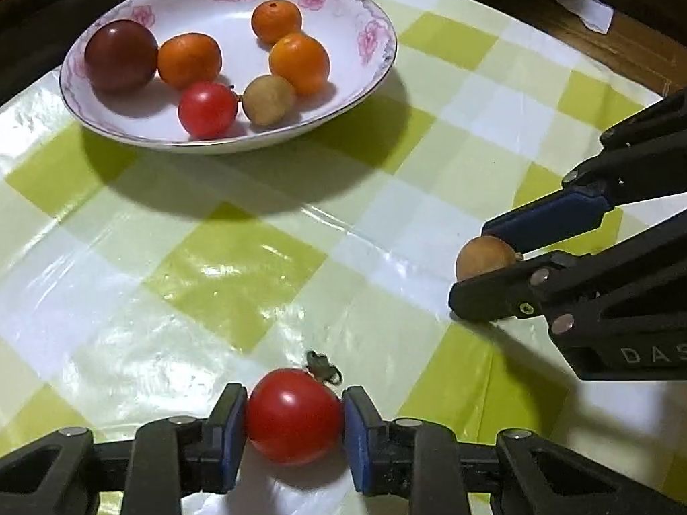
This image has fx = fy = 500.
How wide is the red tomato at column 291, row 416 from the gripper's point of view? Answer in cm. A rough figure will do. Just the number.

3

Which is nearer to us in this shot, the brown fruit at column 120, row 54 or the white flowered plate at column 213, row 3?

brown fruit

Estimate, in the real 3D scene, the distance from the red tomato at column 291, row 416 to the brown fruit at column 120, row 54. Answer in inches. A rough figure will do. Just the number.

8

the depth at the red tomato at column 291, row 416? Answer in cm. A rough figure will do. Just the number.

14

